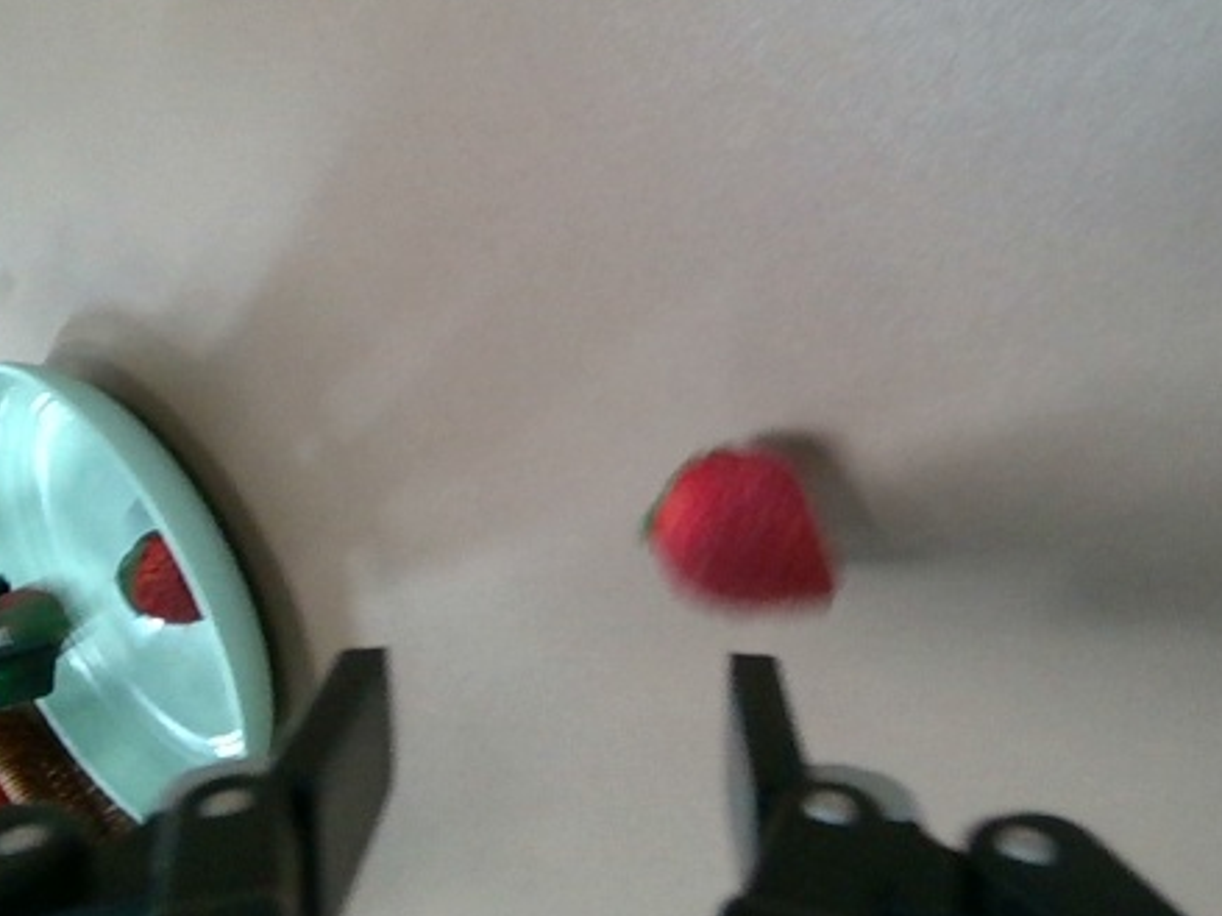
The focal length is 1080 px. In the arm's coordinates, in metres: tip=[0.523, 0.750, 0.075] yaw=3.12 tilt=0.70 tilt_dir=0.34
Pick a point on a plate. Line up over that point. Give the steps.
Plate: at (101, 622)
Spot straight below the gripper: (792, 519)
Offset right in the picture ~ -0.344 m
Offset up in the picture ~ -0.174 m
Picture right, in the arm's axes = (cos(yaw), sin(yaw)) = (cos(3.12), sin(3.12)) = (-1.000, 0.022)
Picture up, in the arm's axes = (-sin(yaw), cos(yaw)) = (-0.022, -1.000)
Move = offset right * picture right + offset up * picture up = -0.344 * (-1.000, 0.022) + (-0.174) * (-0.022, -1.000) = (0.348, 0.166) m
Goal = tip + move = (0.523, 0.750) + (0.348, 0.166) = (0.871, 0.916) m
Length of the move = sqrt(0.348**2 + 0.166**2) = 0.386 m
Lined up before the move (within 0.02 m)? 0.386 >= 0.02, so no
